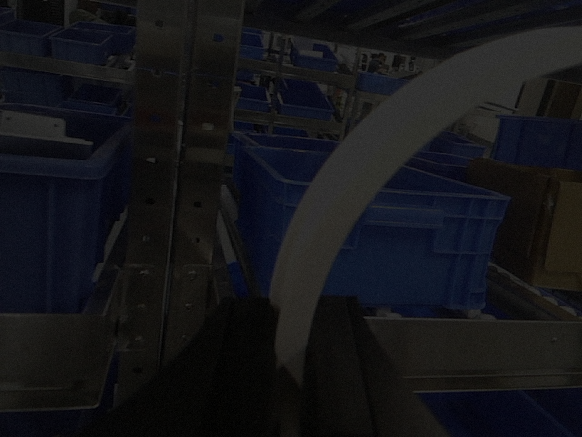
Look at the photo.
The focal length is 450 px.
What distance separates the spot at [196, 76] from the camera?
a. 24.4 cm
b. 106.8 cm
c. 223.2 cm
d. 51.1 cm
d
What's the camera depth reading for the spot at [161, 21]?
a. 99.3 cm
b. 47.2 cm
b
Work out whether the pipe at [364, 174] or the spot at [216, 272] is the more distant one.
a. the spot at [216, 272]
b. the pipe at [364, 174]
a
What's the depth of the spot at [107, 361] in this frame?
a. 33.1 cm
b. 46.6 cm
b
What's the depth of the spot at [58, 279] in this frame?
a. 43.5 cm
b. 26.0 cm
a
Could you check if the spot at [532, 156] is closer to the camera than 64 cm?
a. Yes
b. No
b
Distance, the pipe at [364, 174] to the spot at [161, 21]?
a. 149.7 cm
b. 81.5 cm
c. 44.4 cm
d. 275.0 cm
c
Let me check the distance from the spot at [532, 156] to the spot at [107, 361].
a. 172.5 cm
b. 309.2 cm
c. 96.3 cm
c
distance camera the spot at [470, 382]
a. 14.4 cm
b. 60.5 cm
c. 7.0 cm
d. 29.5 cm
b
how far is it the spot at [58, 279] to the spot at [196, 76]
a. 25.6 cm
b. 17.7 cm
a
